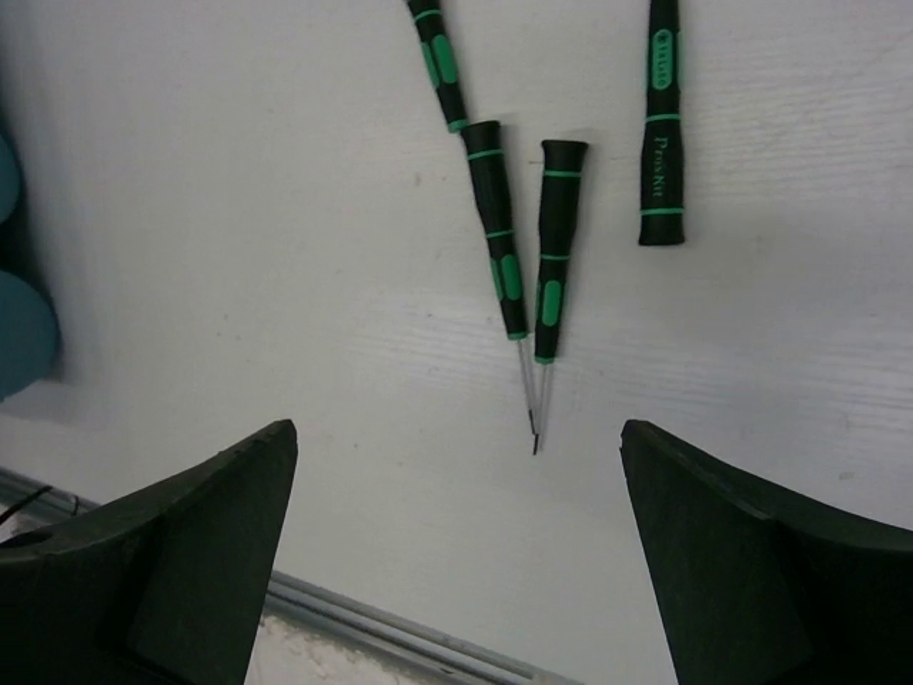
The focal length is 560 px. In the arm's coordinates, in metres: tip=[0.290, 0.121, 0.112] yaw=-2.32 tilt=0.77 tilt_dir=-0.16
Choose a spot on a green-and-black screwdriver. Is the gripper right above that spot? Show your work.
Green-and-black screwdriver: at (562, 170)
Spot straight below the gripper: (587, 344)
Error right in the picture ≈ -0.009 m
Error up in the picture ≈ 0.075 m
Picture right, in the arm's axes = (cos(yaw), sin(yaw)) = (cos(-2.32), sin(-2.32)) = (-0.681, -0.732)
Picture up, in the arm's axes = (-sin(yaw), cos(yaw)) = (0.732, -0.681)
Move = error right × picture right + error up × picture up = -0.009 × (-0.681, -0.732) + 0.075 × (0.732, -0.681) = (0.061, -0.044) m
New position = tip + move = (0.290, 0.121) + (0.061, -0.044) = (0.351, 0.077) m
Distance to move = √(0.061² + (-0.044)²) = 0.075 m
Lined up (within 0.02 m)? 0.075 ≥ 0.02, so no
